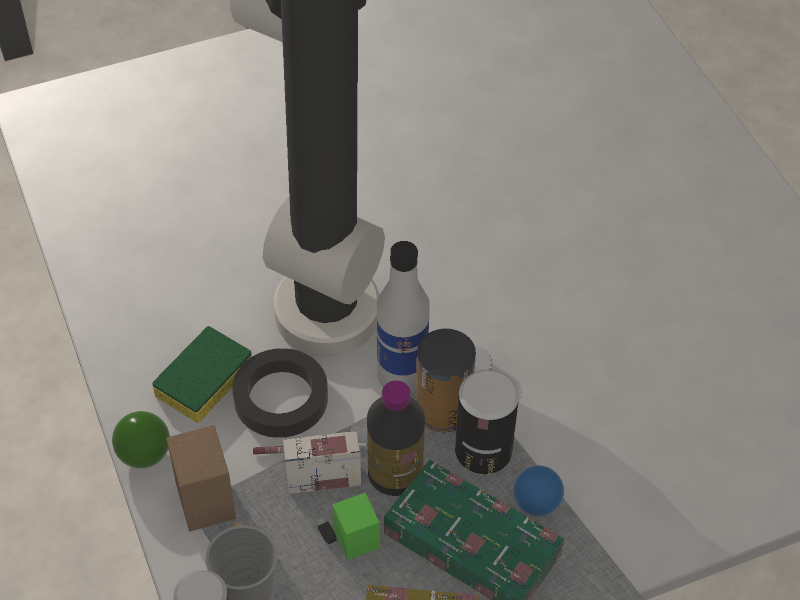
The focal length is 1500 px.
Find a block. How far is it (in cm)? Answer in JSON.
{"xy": [356, 526], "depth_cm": 161.3}
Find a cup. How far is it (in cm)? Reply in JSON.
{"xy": [244, 562], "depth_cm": 160.1}
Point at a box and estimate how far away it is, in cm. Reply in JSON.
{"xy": [201, 477], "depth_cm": 160.1}
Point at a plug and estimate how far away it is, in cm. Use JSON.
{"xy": [326, 531], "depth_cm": 166.5}
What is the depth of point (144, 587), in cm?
241.7
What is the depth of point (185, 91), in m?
2.11
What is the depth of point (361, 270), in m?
1.75
